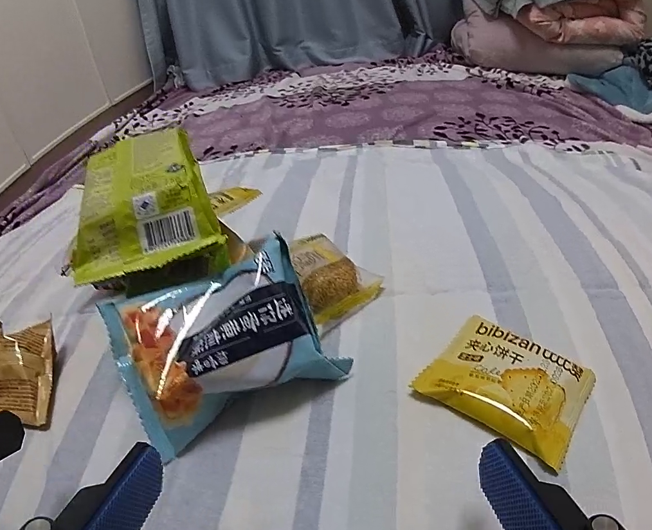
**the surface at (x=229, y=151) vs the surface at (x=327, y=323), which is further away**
Probably the surface at (x=229, y=151).

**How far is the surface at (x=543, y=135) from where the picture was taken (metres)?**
About 0.667 meters from the camera.

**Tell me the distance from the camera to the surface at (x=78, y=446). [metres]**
0.172 meters, roughly.

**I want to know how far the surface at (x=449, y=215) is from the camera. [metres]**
The camera is 0.300 meters from the surface at (x=449, y=215).

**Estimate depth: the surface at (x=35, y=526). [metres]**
Roughly 0.052 meters from the viewpoint.

